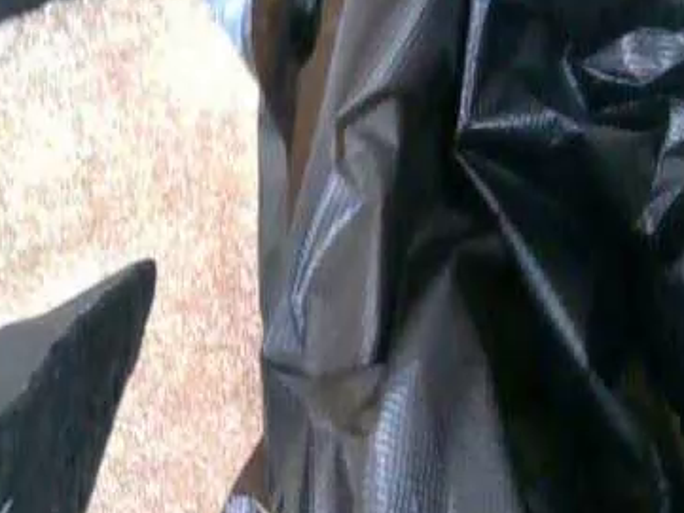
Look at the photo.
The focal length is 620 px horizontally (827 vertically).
How much farther from the camera is pixel (59,40) than pixel (239,371)? A rough figure will do. Reply in plain English. The additional distance from the camera to pixel (59,40), beyond pixel (239,371), is 7 cm.
Estimate depth: pixel (184,127). A rough figure will do. Reply in plain English. Pixel (184,127) appears at a camera distance of 40 cm.
Where along the depth axis is pixel (29,216), counting from the camera? A rough figure will do. Reply in plain English. Seen from the camera, pixel (29,216) lies at a depth of 39 cm.
